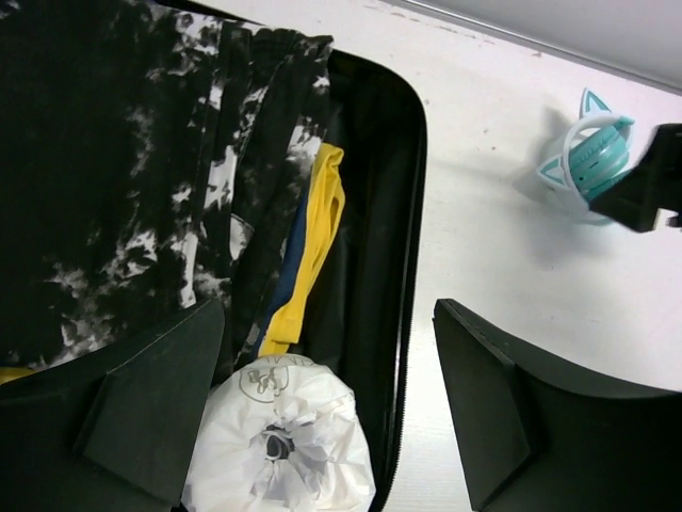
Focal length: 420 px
Find the real distance, not the image one, between the point at pixel (314, 245) and the black-and-white garment at pixel (117, 181). Use cm. Tell me briefly.
Around 17.3 centimeters, point to point.

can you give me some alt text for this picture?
a robot gripper's view of an open black case packed with folded fabric and a white plastic bundle, with a teal and white item on the table beside it.

Is the point at pixel (314, 245) nearer to the camera than the spot at pixel (459, 291), or the other way round? Answer in a sentence.
The point at pixel (314, 245) is nearer.

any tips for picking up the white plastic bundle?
grip gently, the plastic may tear

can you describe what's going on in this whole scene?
an open black case sits on a white surface, holding folded black-and-white cloth, a strip of yellow and navy fabric and a white plastic bundle. off to the right there's a white and teal item with pointy ear-like shapes. dark gripper fingers poke in from the bottom of the view.

How far does the spot at pixel (580, 212) sit from the white wrapped roll at pixel (279, 437)? Use cm. Answer in a sentence.
They're about 46.4 centimeters apart.

